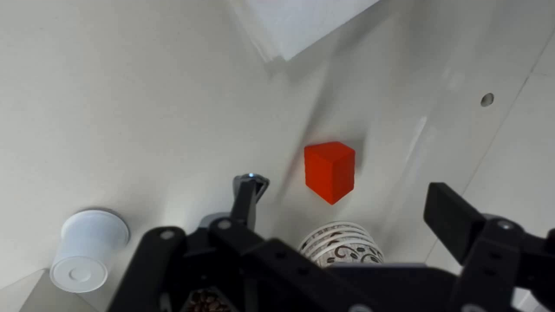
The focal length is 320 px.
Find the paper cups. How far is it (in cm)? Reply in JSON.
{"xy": [342, 244], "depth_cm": 30.1}
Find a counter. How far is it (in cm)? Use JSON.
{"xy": [152, 108], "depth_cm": 24.1}
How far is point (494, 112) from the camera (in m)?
0.31
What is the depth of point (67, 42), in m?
0.21
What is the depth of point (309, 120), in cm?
27.4
